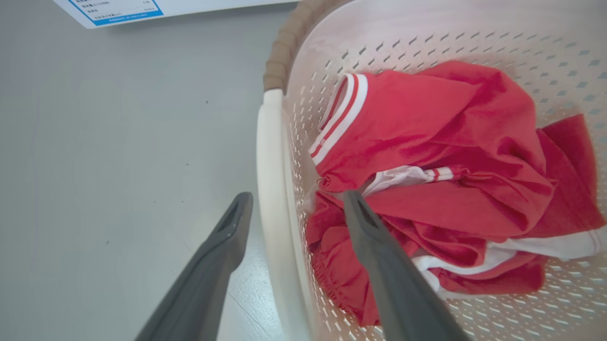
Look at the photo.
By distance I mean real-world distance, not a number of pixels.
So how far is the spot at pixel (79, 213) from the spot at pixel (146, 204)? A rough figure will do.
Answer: 7 cm.
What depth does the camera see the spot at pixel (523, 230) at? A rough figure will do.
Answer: 17 cm.
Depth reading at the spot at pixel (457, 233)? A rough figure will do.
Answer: 18 cm.
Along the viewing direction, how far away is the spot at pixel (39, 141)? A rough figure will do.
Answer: 25 cm.
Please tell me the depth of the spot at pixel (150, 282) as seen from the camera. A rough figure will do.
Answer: 24 cm.
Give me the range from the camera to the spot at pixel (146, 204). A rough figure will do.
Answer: 25 cm.
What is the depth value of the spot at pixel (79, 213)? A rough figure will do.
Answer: 25 cm.
